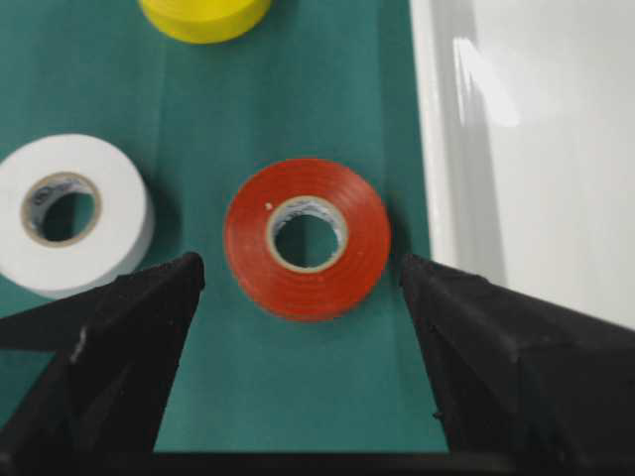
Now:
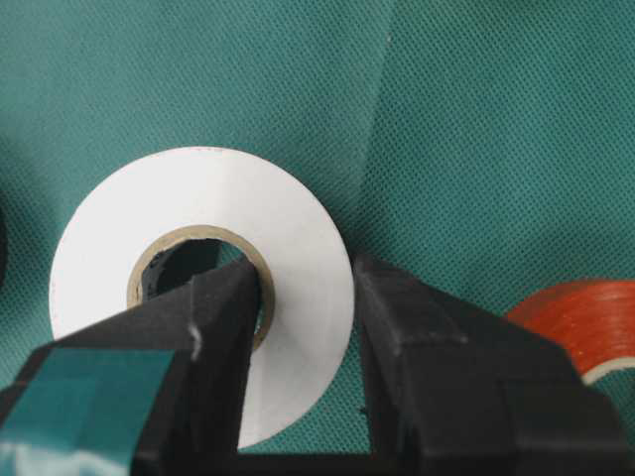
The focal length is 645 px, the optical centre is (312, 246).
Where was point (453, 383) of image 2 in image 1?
on the gripper
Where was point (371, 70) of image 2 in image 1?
[157, 89]
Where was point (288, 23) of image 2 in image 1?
[110, 72]
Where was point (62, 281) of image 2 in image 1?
out of view
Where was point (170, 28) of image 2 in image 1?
[46, 81]
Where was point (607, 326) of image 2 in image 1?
[280, 184]
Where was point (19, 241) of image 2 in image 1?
out of view
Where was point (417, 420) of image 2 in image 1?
on the gripper
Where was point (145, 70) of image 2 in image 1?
[33, 103]
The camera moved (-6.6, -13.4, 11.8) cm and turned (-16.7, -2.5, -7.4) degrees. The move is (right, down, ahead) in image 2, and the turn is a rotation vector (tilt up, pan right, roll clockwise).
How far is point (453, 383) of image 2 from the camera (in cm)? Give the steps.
Same point in image 1: it moves with the camera, so can't triangulate
Depth by eye ≈ 8.1 cm
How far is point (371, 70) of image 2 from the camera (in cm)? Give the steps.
Same point in image 1: (157, 89)
Lens distortion: small
Corrected for the turn = (157, 89) rotated by (16.7, 2.5, 7.4) degrees = (206, -149)
Disparity in y = -149 - 70 = -219 px
Pixels from centre = -149 - 246 = -395 px
Depth = (focal length · move down - pixels from centre · move ahead) / disparity = (645 · (-13.4) - (-395) · 11.8) / (-219) = (-8643 - (-4661)) / (-219) = -3982 / (-219) = 18.2 cm
